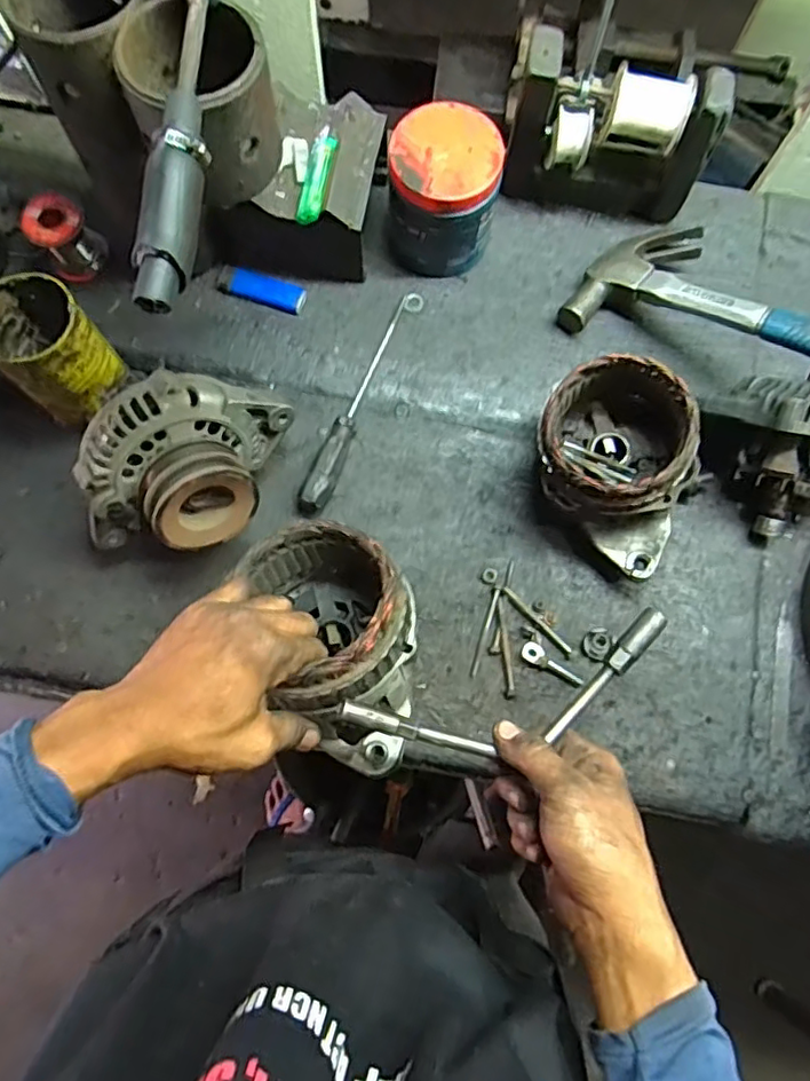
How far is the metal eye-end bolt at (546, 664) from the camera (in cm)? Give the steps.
Edge pixels: (522, 645), (577, 688)
Actual size across the line of sight ~ 5.5 cm
Size in pixels = sqrt((577 - 522)**2 + (688 - 645)**2) = 70 px
Focal length ~ 670 px
Distance from the camera = focal length * actual size / size in pixels = 670 * 5.5 / 70 = 52.6 cm
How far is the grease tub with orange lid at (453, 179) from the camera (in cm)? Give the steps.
Edge pixels: (445, 101), (445, 278)
Actual size across the line of sight ~ 15.4 cm
Size in pixels = 278 - 101 = 177 px
Distance from the camera = focal length * actual size / size in pixels = 670 * 15.4 / 177 = 58.3 cm
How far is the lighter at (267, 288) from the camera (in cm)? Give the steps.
Edge pixels: (220, 276), (305, 302)
Actual size across the line of sight ~ 8.1 cm
Size in pixels = sqrt((305 - 220)**2 + (302 - 276)**2) = 89 px
Distance from the camera = focal length * actual size / size in pixels = 670 * 8.1 / 89 = 61.0 cm
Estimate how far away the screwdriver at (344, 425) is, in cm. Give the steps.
Edge pixels: (404, 305), (304, 517)
Actual size across the line of sight ~ 20.4 cm
Size in pixels = sqrt((404 - 304)**2 + (517 - 305)**2) = 234 px
Distance from the camera = focal length * actual size / size in pixels = 670 * 20.4 / 234 = 58.4 cm
